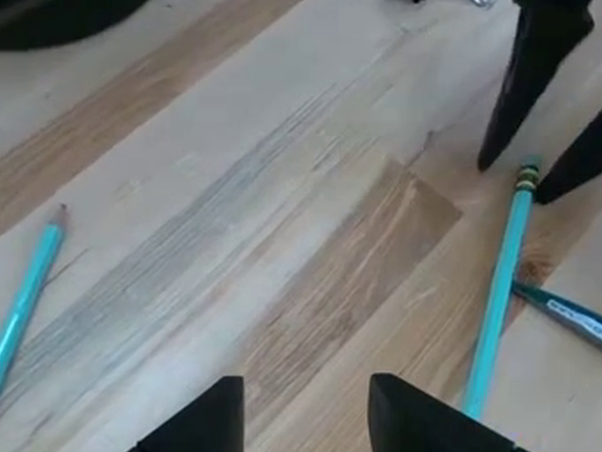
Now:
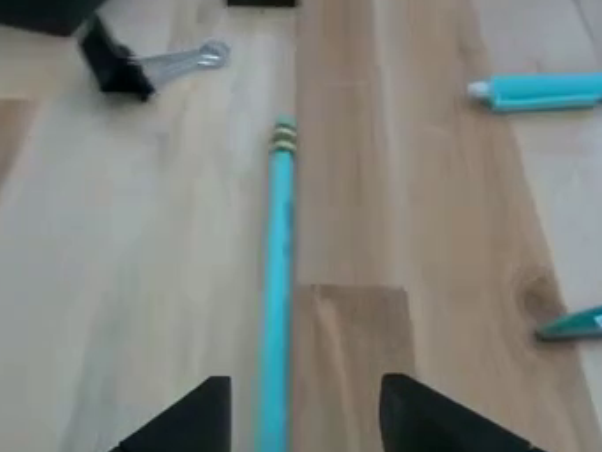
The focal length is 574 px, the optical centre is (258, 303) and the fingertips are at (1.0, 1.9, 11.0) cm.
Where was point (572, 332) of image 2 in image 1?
[529, 297]
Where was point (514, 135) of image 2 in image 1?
out of view
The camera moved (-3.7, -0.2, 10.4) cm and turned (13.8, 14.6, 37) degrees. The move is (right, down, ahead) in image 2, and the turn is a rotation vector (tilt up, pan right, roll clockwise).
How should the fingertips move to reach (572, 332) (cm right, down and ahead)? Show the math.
Match in image 1: (529, 297)
Lens distortion: small
Without the rotation = (529, 297) rotated by (-13.8, -14.6, -37) degrees = (363, 317)
Disparity in x = 363 - 572 = -209 px
Pixels from centre = 363 - 258 = 105 px
Depth = (focal length · move right - pixels from centre · move ahead) / disparity = (574 · (-3.7) - 105 · 10.4) / (-209) = (-2123.8 - 1092) / (-209) = -3215.8 / (-209) = 15.4 cm
Right of the camera = (x - centre x) · depth / focal length = (572 - 258) · 15.4 / 574 = 8.4 cm
Down from the camera = (y - centre y) · depth / focal length = (332 - 303) · 15.4 / 574 = 0.8 cm
Offset = (right, down, depth) - fingertips = (8.4, 0.8, 15.4) - (1.0, 1.9, 11.0) = (7.4, -1.1, 4.4) cm
Between the fingers? no
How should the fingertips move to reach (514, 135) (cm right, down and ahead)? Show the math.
Match in image 1: out of view, so can't triangulate
Estimated depth ≈ 20.2 cm
Right of the camera = (x - centre x) · depth / focal length = (514 - 258) · 20.2 / 574 = 9.0 cm
Down from the camera = (y - centre y) · depth / focal length = (135 - 303) · 20.2 / 574 = -5.9 cm
Offset = (right, down, depth) - fingertips = (9.0, -5.9, 20.2) - (1.0, 1.9, 11.0) = (8.0, -7.8, 9.2) cm
Between the fingers? no
